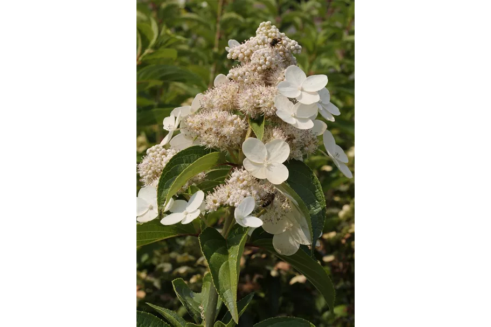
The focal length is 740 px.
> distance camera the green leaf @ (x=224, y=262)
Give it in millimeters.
530 mm.
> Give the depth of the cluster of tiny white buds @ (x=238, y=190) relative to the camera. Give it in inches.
21.1 in.
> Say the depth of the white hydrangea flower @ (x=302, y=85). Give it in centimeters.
53.9 cm.
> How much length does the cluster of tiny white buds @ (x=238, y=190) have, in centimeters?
4.8 cm.
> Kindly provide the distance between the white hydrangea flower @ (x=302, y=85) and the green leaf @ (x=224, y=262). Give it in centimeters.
14.0 cm.
